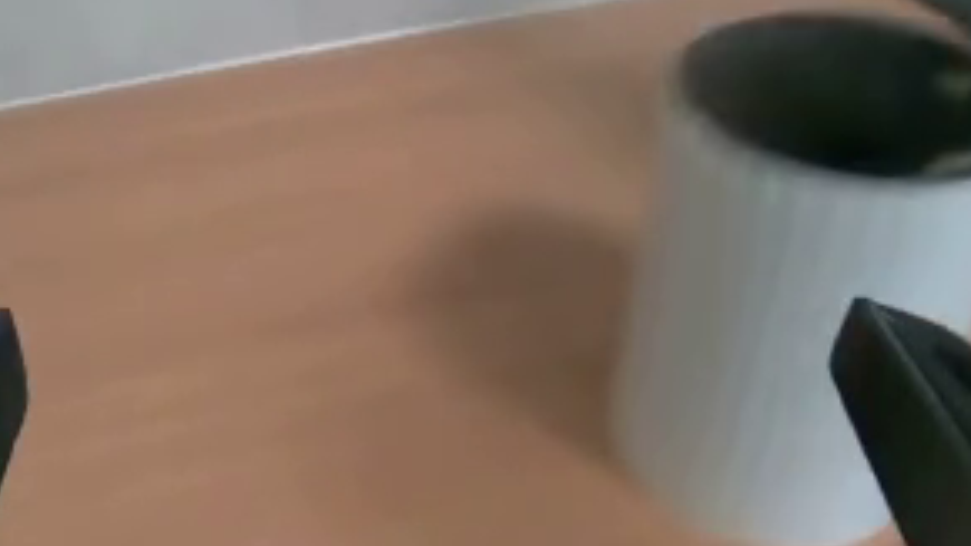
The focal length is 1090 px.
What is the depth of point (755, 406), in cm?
46.0
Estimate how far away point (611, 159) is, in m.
0.77
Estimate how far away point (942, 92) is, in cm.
45.3
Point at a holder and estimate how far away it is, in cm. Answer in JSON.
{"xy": [811, 279], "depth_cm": 41.0}
